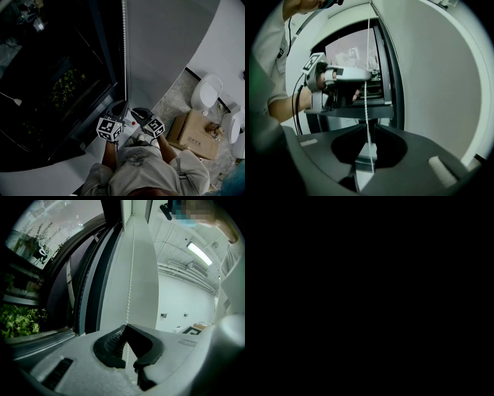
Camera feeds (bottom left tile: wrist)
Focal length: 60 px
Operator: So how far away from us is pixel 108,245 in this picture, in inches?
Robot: about 8.9 inches
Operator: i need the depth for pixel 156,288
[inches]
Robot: about 8.7 inches
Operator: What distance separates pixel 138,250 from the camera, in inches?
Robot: about 9.8 inches
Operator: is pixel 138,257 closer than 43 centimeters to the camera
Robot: yep
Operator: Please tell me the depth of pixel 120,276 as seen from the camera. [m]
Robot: about 0.236 meters
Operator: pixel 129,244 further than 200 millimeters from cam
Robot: yep
